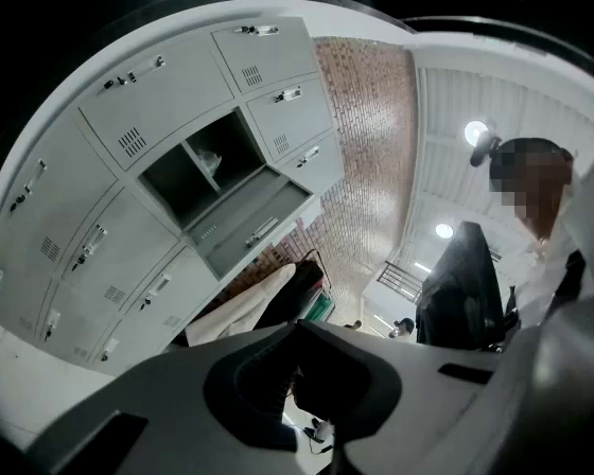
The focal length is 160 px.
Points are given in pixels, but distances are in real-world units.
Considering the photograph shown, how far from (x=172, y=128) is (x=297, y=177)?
0.557 m

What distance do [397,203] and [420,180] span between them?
3.653 ft

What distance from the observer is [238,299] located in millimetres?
1116

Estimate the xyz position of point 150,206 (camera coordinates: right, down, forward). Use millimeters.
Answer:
(-475, -107, 409)

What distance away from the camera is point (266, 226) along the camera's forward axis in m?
0.515

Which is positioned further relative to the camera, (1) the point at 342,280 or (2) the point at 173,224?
(1) the point at 342,280

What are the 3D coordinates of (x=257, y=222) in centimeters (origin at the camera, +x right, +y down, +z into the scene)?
(-13.4, -5.2, 52.9)

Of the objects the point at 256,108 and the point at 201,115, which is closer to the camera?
the point at 201,115

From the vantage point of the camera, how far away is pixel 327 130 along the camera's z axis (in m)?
0.759

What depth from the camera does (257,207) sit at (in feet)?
1.780

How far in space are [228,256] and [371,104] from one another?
2200mm

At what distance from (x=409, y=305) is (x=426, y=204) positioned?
2837 mm

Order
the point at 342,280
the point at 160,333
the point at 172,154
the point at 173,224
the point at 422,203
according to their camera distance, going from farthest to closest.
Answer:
1. the point at 422,203
2. the point at 342,280
3. the point at 172,154
4. the point at 160,333
5. the point at 173,224

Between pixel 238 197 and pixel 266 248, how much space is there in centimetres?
83.3

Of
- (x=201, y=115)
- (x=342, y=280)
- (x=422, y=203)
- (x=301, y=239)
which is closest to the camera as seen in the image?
(x=201, y=115)

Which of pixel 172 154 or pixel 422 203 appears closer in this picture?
pixel 172 154

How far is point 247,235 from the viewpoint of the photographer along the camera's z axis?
0.506m

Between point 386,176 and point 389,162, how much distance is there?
0.763ft

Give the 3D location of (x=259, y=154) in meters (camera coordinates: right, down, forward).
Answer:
(-0.154, -0.345, 0.613)

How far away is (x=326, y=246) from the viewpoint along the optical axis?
78.98 inches

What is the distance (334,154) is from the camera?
0.867 metres

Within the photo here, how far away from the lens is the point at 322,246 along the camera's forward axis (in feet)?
6.415

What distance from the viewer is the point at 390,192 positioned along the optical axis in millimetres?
2749
